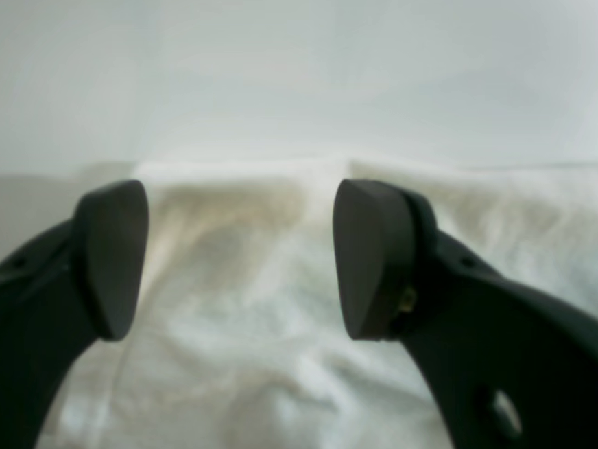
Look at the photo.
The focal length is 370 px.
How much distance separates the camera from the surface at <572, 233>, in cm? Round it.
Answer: Its depth is about 16 centimeters.
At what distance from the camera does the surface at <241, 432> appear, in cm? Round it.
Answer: 16 centimeters from the camera.
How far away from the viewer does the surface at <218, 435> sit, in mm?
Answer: I'd estimate 157 millimeters.
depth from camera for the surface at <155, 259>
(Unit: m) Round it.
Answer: It's about 0.15 meters away.
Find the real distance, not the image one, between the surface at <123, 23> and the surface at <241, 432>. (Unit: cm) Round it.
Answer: I get 17 centimeters.
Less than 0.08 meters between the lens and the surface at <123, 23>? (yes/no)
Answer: No.
